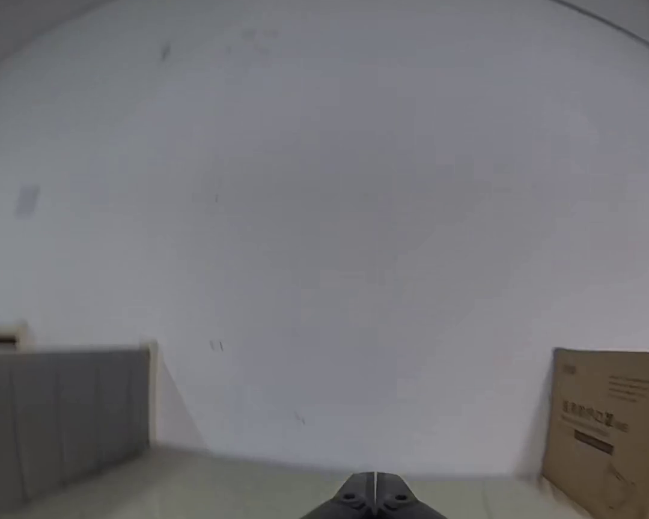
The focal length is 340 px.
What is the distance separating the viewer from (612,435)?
609 mm

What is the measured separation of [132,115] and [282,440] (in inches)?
65.25

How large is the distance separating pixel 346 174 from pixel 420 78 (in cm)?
58.7

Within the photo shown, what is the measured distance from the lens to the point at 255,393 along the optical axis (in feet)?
3.70

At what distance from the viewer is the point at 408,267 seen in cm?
117.1

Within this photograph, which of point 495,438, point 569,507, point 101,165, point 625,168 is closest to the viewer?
point 569,507

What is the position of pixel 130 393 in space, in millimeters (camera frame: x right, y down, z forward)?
(-680, 413, 994)

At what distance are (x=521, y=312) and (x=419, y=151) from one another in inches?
28.51

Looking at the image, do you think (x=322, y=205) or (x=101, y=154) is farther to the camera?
(x=101, y=154)

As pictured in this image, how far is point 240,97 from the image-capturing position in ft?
4.69

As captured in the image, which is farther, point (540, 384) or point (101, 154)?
point (101, 154)

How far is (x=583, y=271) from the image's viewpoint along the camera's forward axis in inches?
42.64

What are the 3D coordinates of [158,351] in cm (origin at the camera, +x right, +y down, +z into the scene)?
(-65.4, 32.3, 120.5)

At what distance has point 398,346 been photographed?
1.11 m

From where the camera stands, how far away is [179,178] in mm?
1365

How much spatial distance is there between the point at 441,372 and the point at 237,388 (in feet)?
2.40

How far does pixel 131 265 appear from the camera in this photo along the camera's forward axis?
1300 mm

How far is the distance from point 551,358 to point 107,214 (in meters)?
1.94

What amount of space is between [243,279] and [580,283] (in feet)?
4.22

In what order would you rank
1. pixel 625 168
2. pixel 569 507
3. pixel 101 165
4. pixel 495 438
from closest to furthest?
pixel 569 507, pixel 495 438, pixel 625 168, pixel 101 165

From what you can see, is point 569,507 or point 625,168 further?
point 625,168

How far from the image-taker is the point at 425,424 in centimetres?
103.2

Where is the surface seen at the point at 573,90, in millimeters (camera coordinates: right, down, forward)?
(1162, -923, 1280)
